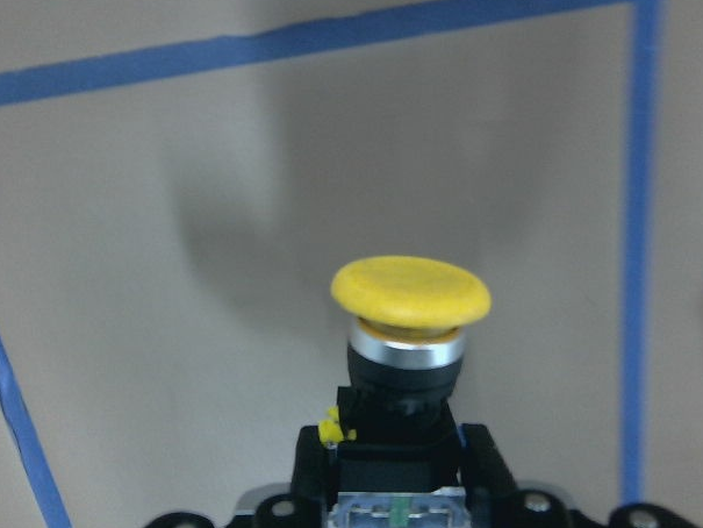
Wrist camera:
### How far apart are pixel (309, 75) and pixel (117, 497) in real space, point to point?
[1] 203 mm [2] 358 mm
[1]

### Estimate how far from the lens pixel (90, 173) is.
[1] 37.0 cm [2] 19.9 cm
[2]

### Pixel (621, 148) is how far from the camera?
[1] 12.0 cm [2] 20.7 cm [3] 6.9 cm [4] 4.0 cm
[2]

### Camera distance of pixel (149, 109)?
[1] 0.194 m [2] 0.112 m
[1]

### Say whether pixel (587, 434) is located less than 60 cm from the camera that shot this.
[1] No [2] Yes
[2]

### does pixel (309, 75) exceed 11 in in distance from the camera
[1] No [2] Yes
[1]

